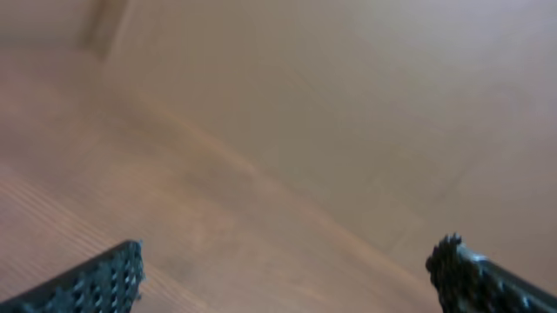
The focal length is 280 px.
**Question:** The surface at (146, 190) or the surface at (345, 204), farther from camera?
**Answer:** The surface at (345, 204).

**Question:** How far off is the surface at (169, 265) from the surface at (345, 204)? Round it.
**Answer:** Around 44 cm.

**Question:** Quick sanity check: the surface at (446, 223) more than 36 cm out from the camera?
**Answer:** Yes.

